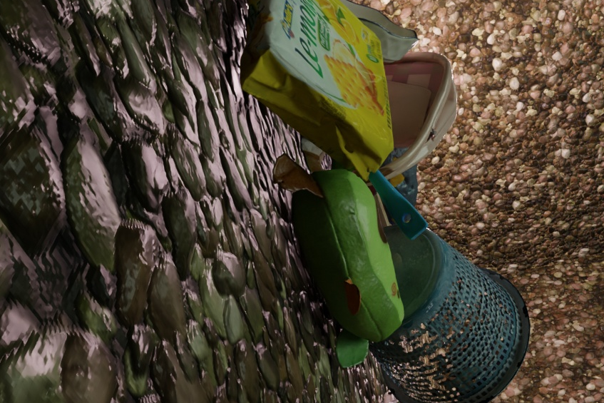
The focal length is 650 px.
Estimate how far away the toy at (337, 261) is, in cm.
66.9
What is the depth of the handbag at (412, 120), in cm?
85.6
